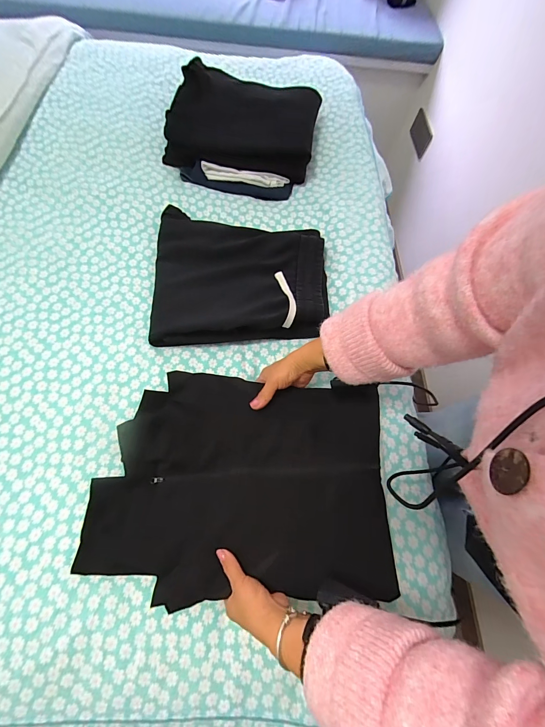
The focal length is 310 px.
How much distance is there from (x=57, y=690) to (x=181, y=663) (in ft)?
0.510

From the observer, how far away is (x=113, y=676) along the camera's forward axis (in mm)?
393

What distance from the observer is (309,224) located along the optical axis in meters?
0.699

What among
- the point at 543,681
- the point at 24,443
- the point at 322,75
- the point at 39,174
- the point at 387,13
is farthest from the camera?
the point at 387,13

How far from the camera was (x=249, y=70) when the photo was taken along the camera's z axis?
89.7 centimetres

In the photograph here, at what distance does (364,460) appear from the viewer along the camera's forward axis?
0.452 meters

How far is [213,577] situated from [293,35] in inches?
64.32

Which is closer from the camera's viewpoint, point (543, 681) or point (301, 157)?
point (543, 681)

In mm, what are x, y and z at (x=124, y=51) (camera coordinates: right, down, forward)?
(-385, -811, 819)

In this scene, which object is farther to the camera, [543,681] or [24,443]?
[24,443]

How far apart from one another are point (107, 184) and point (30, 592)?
0.748 meters

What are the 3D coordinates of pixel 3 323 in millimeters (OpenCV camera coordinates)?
(-477, -70, 549)

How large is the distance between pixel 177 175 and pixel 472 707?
0.905 meters

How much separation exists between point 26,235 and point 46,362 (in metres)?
0.293

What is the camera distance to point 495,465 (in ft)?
0.672

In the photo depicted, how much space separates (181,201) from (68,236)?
0.799 feet

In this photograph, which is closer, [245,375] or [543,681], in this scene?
[543,681]

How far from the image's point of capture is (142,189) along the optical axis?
690mm

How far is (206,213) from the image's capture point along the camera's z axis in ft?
2.296

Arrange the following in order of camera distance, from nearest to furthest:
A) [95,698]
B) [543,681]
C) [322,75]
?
[543,681] < [95,698] < [322,75]

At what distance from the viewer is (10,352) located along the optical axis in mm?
529

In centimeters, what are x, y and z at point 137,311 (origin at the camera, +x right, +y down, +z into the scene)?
(-25.8, -9.9, 59.3)

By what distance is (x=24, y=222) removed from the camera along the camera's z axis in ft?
2.090
